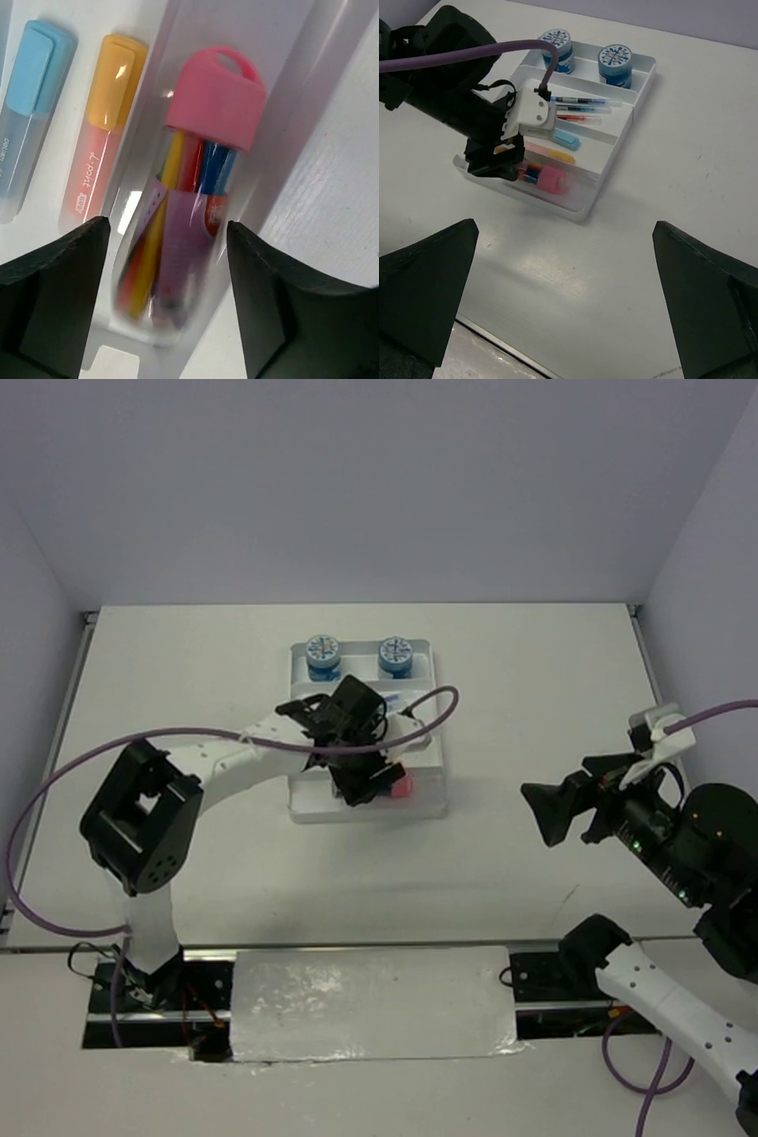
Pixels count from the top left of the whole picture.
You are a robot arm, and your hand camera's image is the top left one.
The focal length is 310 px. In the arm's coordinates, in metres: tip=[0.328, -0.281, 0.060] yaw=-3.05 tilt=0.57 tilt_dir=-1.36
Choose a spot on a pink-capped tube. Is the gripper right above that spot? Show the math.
Pink-capped tube: at (190, 213)
Spot straight below the gripper: (165, 226)
Offset right in the picture ≈ 0.012 m
Offset up in the picture ≈ 0.011 m
Picture right, in the arm's axes = (cos(yaw), sin(yaw)) = (cos(-3.05), sin(-3.05)) = (-0.996, -0.091)
Picture up, in the arm's axes = (-sin(yaw), cos(yaw)) = (0.091, -0.996)
Move = offset right × picture right + offset up × picture up = 0.012 × (-0.996, -0.091) + 0.011 × (0.091, -0.996) = (-0.011, -0.012) m
Goal = tip + move = (0.328, -0.281) + (-0.011, -0.012) = (0.317, -0.293) m
Distance to move = √((-0.011)² + (-0.012)²) = 0.016 m
Lined up (within 0.02 m)? 0.016 < 0.02, so yes
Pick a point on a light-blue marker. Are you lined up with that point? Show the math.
Light-blue marker: at (21, 118)
Spot straight below the gripper: (165, 226)
Offset right in the picture ≈ -0.082 m
Offset up in the picture ≈ 0.048 m
Picture right, in the arm's axes = (cos(yaw), sin(yaw)) = (cos(-3.05), sin(-3.05)) = (-0.996, -0.091)
Picture up, in the arm's axes = (-sin(yaw), cos(yaw)) = (0.091, -0.996)
Move = offset right × picture right + offset up × picture up = -0.082 × (-0.996, -0.091) + 0.048 × (0.091, -0.996) = (0.086, -0.040) m
Goal = tip + move = (0.328, -0.281) + (0.086, -0.040) = (0.414, -0.321) m
Distance to move = √(0.086² + (-0.040)²) = 0.095 m
Lined up (within 0.02 m)? 0.095 ≥ 0.02, so no
